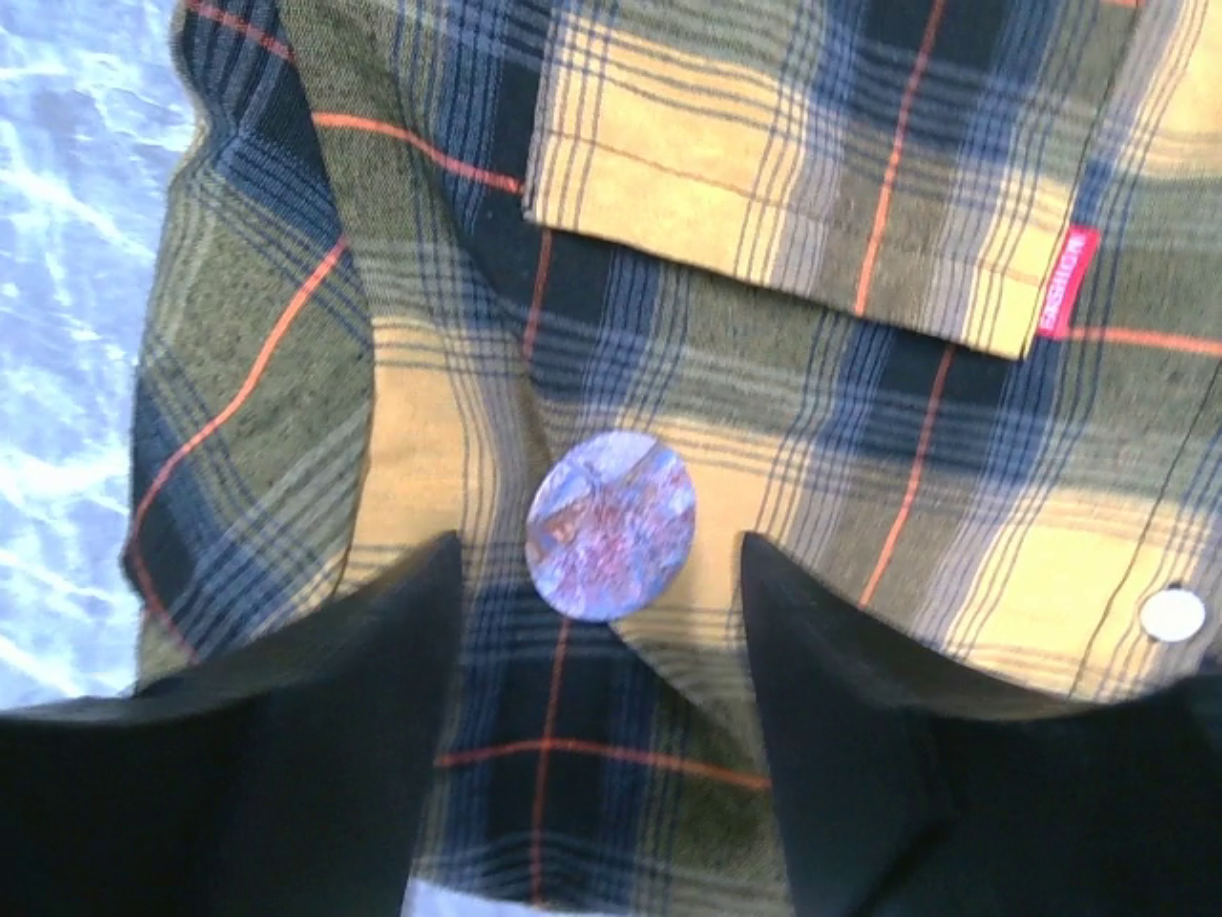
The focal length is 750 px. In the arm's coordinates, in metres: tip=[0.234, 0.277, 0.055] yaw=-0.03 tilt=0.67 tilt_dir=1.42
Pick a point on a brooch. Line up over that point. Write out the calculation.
Brooch: pixel (611, 526)
Spot straight below the gripper: (596, 526)
Gap right in the picture ~ 0.003 m
Gap up in the picture ~ -0.001 m
Picture right, in the arm's axes = (cos(yaw), sin(yaw)) = (cos(-0.03), sin(-0.03)) = (1.000, -0.030)
Picture up, in the arm's axes = (-sin(yaw), cos(yaw)) = (0.030, 1.000)
Move = gap right * picture right + gap up * picture up = 0.003 * (1.000, -0.030) + (-0.001) * (0.030, 1.000) = (0.003, -0.001) m
Goal = tip + move = (0.234, 0.277) + (0.003, -0.001) = (0.237, 0.276) m
Length of the move = sqrt(0.003**2 + (-0.001)**2) = 0.003 m
Lined up before the move (within 0.02 m)? 0.003 < 0.02, so yes
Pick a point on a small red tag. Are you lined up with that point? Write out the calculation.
Small red tag: pixel (1070, 285)
Spot straight below the gripper: (596, 526)
Gap right in the picture ~ 0.110 m
Gap up in the picture ~ 0.051 m
Picture right, in the arm's axes = (cos(yaw), sin(yaw)) = (cos(-0.03), sin(-0.03)) = (1.000, -0.030)
Picture up, in the arm's axes = (-sin(yaw), cos(yaw)) = (0.030, 1.000)
Move = gap right * picture right + gap up * picture up = 0.110 * (1.000, -0.030) + 0.051 * (0.030, 1.000) = (0.112, 0.048) m
Goal = tip + move = (0.234, 0.277) + (0.112, 0.048) = (0.346, 0.325) m
Length of the move = sqrt(0.112**2 + 0.048**2) = 0.122 m
Lined up (within 0.02 m)? 0.122 >= 0.02, so no
